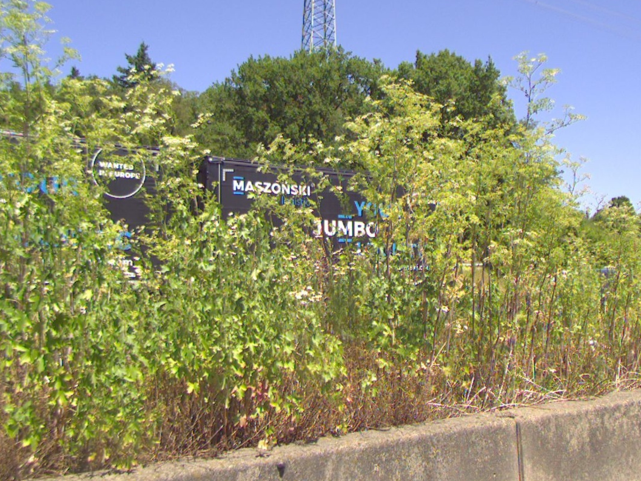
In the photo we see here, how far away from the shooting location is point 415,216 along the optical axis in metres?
2.56

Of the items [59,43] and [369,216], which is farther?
[369,216]

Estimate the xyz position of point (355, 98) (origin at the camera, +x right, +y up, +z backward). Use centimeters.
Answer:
(16, 62, -273)

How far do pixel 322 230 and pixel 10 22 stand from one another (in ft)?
5.84

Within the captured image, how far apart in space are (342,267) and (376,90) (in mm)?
1149

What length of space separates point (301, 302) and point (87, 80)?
1.45 meters

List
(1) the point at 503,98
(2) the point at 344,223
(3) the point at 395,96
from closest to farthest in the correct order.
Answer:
(3) the point at 395,96, (2) the point at 344,223, (1) the point at 503,98

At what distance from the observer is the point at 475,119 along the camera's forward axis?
335 centimetres

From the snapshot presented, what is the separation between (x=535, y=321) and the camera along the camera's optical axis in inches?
154

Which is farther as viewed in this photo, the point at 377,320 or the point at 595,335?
the point at 595,335

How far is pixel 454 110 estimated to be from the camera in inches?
155

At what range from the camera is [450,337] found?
3.74 metres

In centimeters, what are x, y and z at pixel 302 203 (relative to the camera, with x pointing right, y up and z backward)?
(-11, 21, -354)

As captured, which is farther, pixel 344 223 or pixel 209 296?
pixel 344 223

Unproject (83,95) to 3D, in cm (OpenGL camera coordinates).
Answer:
(-94, 55, -237)

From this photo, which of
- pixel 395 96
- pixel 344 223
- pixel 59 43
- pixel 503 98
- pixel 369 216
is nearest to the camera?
pixel 59 43

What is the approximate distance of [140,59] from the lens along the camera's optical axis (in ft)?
8.28

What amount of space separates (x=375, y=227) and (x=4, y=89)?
1.67 m

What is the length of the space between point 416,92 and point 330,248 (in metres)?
0.99

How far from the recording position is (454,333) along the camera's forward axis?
144 inches

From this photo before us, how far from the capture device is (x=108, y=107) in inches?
96.0

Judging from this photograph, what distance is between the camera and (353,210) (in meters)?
3.09

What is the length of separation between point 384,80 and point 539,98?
100 cm
